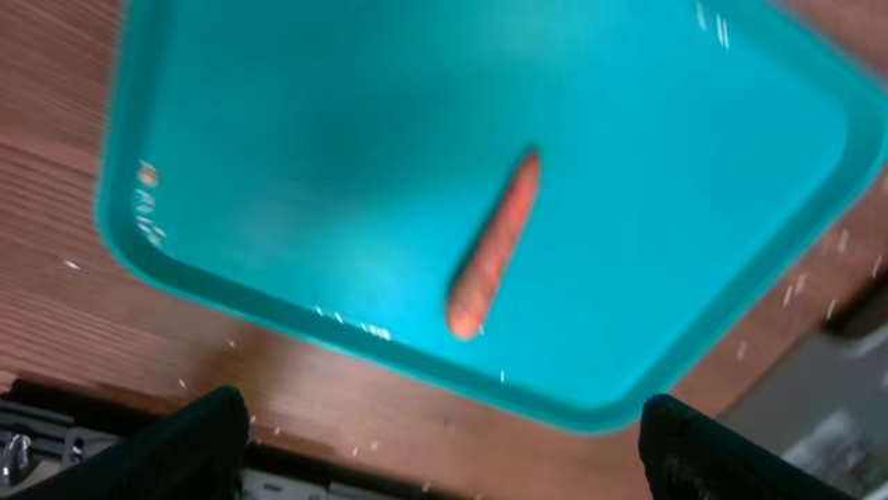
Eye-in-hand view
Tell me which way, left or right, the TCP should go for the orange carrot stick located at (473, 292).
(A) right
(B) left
(A) right
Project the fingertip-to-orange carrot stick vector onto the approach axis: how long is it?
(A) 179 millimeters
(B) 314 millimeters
(A) 179 millimeters
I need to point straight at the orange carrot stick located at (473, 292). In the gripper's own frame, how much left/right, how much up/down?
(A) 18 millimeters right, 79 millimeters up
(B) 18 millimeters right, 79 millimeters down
(B) 18 millimeters right, 79 millimeters down
